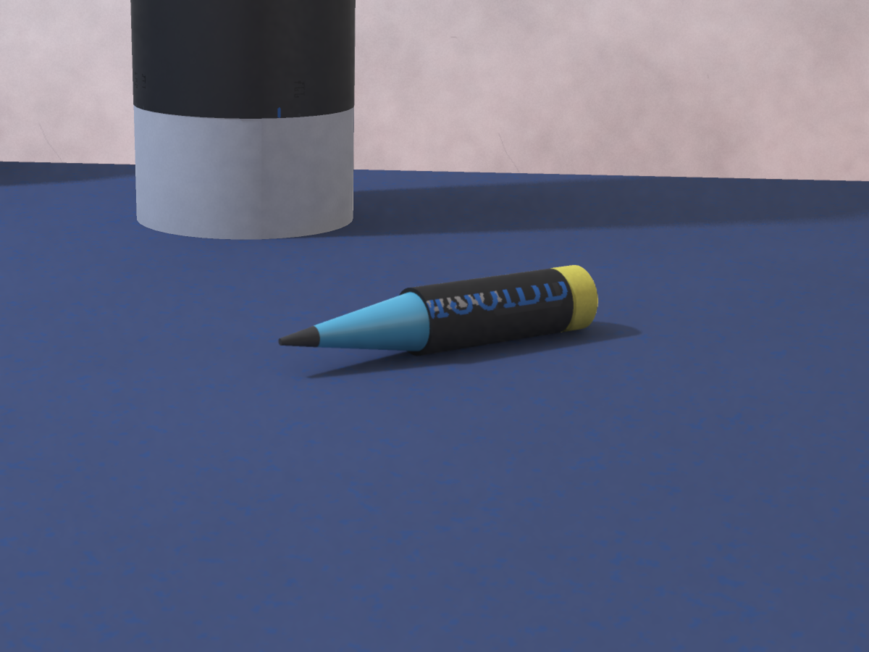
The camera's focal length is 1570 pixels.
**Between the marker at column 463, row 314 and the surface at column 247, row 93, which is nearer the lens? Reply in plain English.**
That would be the marker at column 463, row 314.

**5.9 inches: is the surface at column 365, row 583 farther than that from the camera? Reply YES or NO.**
YES

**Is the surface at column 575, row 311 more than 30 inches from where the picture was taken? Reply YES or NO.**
NO

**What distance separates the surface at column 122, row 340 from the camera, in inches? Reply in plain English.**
Roughly 15.7 inches from the viewpoint.

